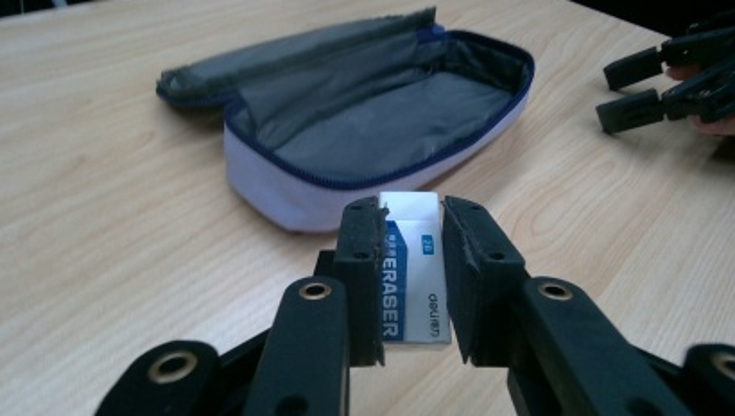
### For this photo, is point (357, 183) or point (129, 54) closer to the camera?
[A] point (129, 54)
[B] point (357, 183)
[B]

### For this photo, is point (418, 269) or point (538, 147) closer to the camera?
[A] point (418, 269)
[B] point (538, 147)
[A]

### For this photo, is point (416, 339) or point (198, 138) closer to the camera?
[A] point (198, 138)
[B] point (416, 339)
[B]

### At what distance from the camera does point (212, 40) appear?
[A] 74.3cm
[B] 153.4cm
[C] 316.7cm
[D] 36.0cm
[D]

